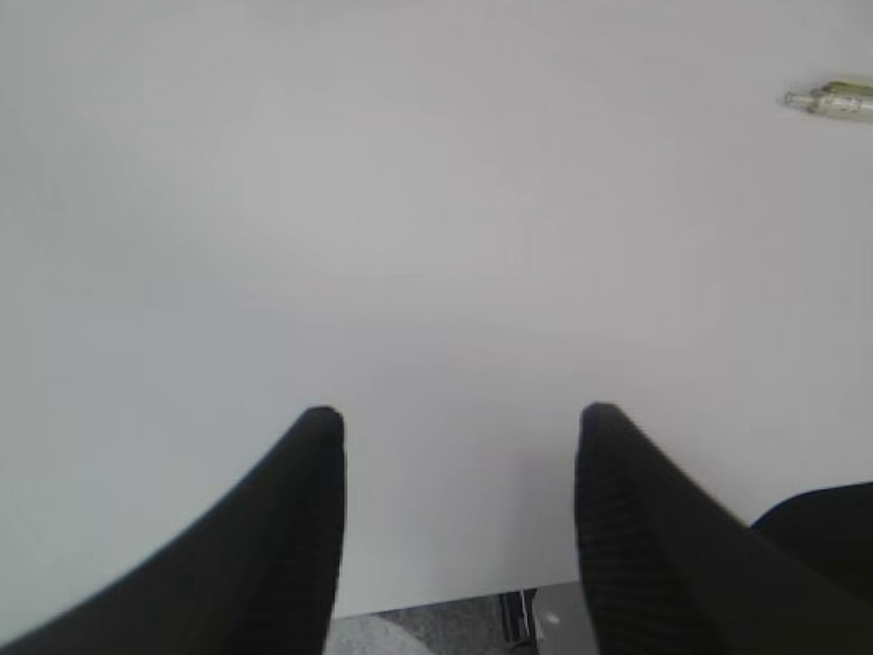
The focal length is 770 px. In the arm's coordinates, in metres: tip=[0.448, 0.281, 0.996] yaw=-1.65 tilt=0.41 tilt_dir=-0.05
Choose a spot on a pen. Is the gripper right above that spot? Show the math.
Pen: pixel (851, 101)
Where the gripper would land: (460, 348)
Offset right in the picture ≈ 0.170 m
Offset up in the picture ≈ 0.112 m
Picture right, in the arm's axes = (cos(yaw), sin(yaw)) = (cos(-1.65), sin(-1.65)) = (-0.079, -0.997)
Picture up, in the arm's axes = (-sin(yaw), cos(yaw)) = (0.997, -0.079)
Move = offset right × picture right + offset up × picture up = 0.170 × (-0.079, -0.997) + 0.112 × (0.997, -0.079) = (0.098, -0.178) m
New position = tip + move = (0.448, 0.281) + (0.098, -0.178) = (0.546, 0.103) m
Distance to move = √(0.098² + (-0.178)²) = 0.203 m
Lined up (within 0.02 m)? 0.203 ≥ 0.02, so no
